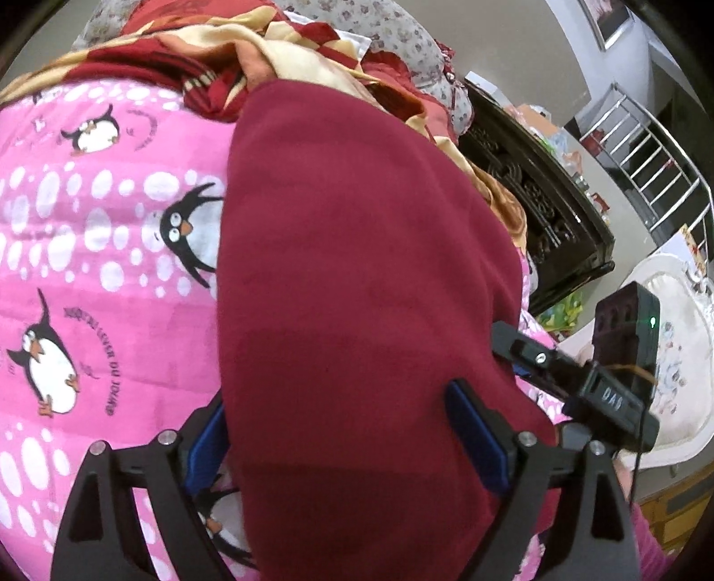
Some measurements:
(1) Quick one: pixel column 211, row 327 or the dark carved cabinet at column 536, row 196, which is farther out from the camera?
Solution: The dark carved cabinet at column 536, row 196 is deeper.
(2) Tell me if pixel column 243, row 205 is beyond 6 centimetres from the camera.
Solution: yes
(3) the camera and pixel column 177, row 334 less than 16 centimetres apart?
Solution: yes
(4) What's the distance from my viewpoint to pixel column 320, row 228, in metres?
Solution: That's 0.093 metres.
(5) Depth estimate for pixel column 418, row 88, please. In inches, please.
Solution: Pixel column 418, row 88 sits about 28.2 inches away.
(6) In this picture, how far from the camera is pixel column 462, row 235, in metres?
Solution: It's about 0.131 metres away.
